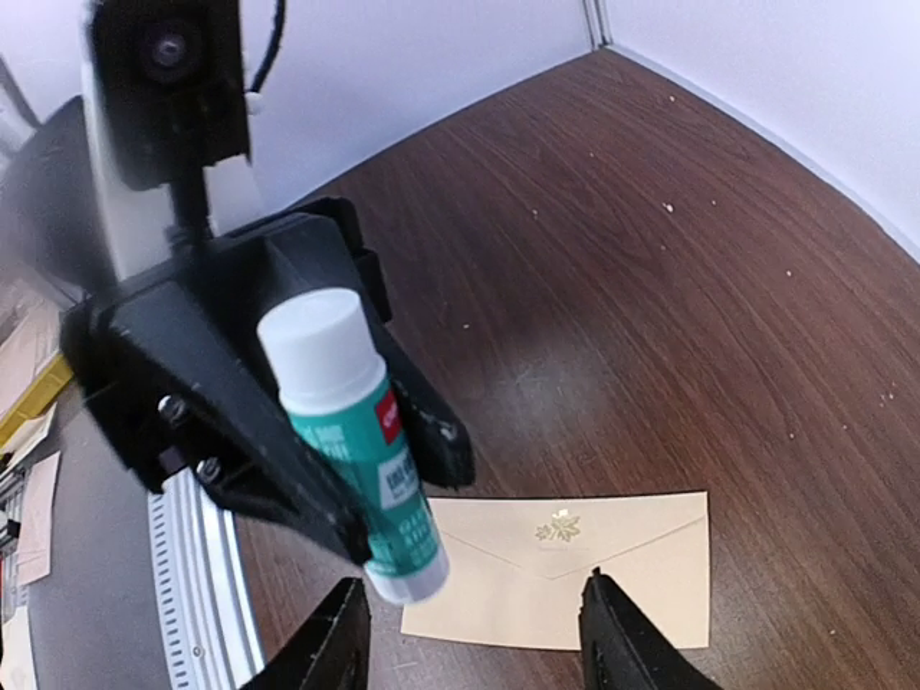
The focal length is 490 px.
Operator: With only the camera's flash lighting them and equally reflective surfaces, which should I tell someone will look brighter, the gold maple-leaf seal or the white cap at 327,365?
[A] the white cap
[B] the gold maple-leaf seal
Robot: [A] the white cap
Operator: Compared with the white cap at 327,365, which side edge of the frame is the gold maple-leaf seal farther from, right or left?
[A] right
[B] left
Robot: [B] left
Operator: Suppose the gold maple-leaf seal and the white cap at 327,365 swapped spots. In the image, which side of the gold maple-leaf seal would the white cap at 327,365 then be on: left or right?
[A] left
[B] right
Robot: [B] right
Operator: Pulled directly away from the camera, would the gold maple-leaf seal lead the way ahead of the white cap at 327,365?
[A] yes
[B] no
Robot: [A] yes
